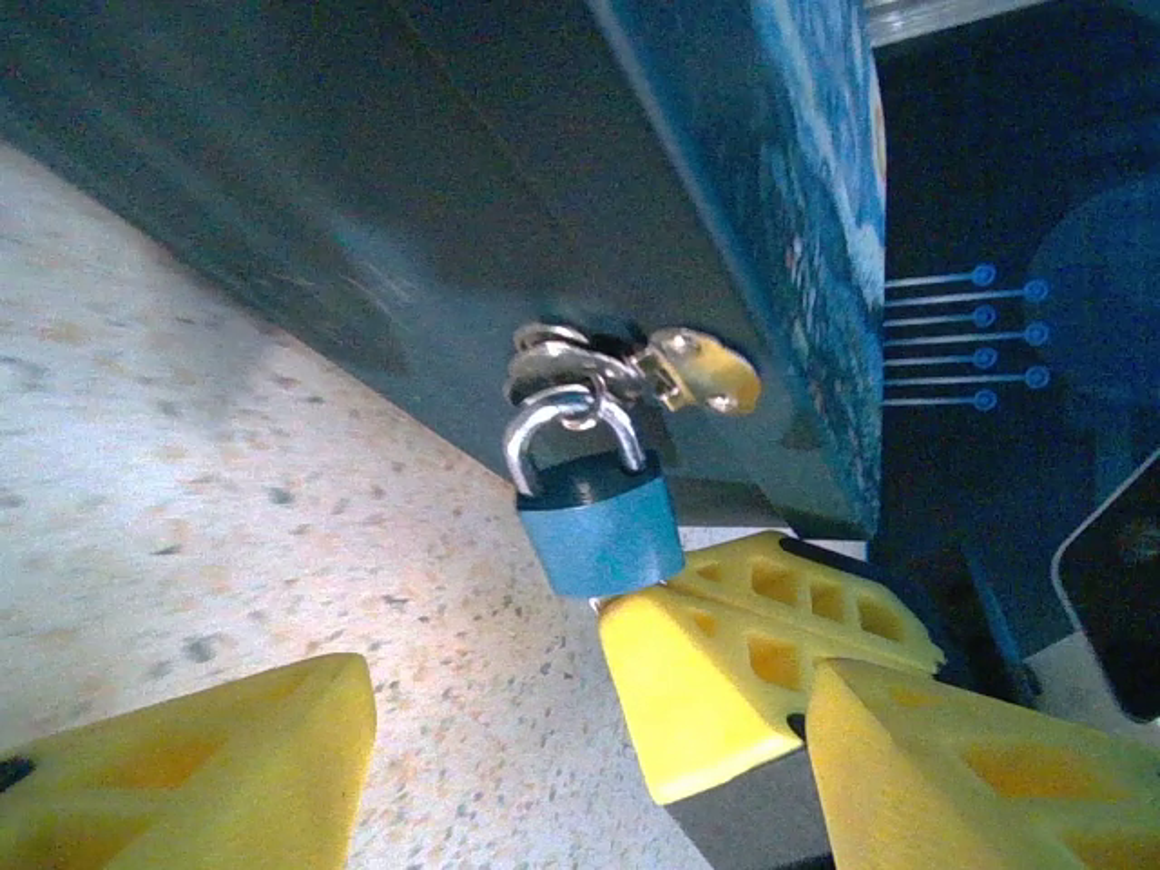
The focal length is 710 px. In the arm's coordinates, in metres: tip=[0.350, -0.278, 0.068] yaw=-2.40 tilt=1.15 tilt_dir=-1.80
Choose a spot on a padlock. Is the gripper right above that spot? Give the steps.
Padlock: at (599, 517)
Spot straight below the gripper: (303, 643)
Offset right in the image ≈ 0.017 m
Offset up in the image ≈ 0.022 m
Image right, in the arm's axes = (cos(yaw), sin(yaw)) = (cos(-2.40), sin(-2.40)) = (-0.737, -0.675)
Image up, in the arm's axes = (-sin(yaw), cos(yaw)) = (0.675, -0.737)
Move = offset right * image right + offset up * image up = 0.017 * (-0.737, -0.675) + 0.022 * (0.675, -0.737) = (0.002, -0.028) m
New position = tip + move = (0.350, -0.278) + (0.002, -0.028) = (0.352, -0.306) m
Distance to move = sqrt(0.002^2 + (-0.028)^2) = 0.028 m
Lined up (within 0.02 m)? 0.028 >= 0.02, so no
